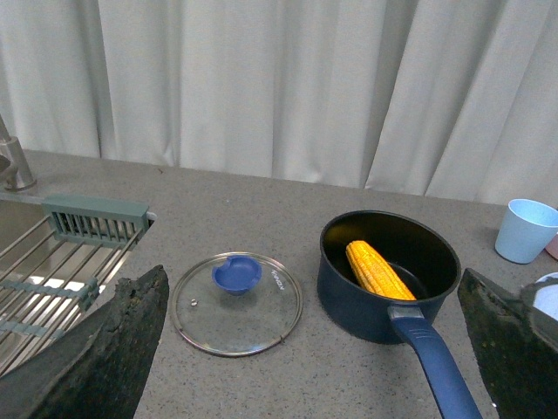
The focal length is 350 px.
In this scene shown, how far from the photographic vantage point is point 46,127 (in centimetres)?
76.3

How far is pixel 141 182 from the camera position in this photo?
70.2 cm

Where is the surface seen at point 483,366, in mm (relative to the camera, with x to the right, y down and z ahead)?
(52, 39, 88)

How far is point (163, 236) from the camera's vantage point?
562 mm

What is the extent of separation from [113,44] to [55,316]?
47.8 centimetres

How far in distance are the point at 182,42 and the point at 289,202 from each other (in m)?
0.35

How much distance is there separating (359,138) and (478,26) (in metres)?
0.26

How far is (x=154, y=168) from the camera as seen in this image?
0.76 meters

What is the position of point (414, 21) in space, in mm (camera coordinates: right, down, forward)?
(214, -304, 543)

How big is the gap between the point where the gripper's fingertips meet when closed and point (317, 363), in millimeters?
321

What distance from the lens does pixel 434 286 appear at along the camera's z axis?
0.45 meters

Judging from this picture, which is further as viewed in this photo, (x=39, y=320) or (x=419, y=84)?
(x=419, y=84)

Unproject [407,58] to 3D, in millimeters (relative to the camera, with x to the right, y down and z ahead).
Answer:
(213, -257, 570)

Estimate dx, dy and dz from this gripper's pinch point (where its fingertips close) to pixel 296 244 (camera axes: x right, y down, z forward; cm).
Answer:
(1.8, 3.0, 46.1)

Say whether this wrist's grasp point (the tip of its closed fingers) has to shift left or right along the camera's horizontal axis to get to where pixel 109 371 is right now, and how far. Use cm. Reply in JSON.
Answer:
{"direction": "left", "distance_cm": 4.5}

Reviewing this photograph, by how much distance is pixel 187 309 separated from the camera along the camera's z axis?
0.44 meters

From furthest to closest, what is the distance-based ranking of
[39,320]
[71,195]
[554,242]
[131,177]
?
[131,177]
[71,195]
[554,242]
[39,320]

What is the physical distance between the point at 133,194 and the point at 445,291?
55.9 centimetres

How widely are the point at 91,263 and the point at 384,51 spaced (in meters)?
0.64

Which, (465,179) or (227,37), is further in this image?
(465,179)

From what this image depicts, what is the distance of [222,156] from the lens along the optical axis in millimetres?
737

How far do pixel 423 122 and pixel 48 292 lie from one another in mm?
710

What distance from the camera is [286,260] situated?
1.734ft

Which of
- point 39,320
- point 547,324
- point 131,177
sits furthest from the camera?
point 131,177

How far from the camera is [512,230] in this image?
541mm

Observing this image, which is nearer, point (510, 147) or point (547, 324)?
point (547, 324)

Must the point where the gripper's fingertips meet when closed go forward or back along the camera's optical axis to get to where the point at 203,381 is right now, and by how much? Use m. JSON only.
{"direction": "forward", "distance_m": 0.259}
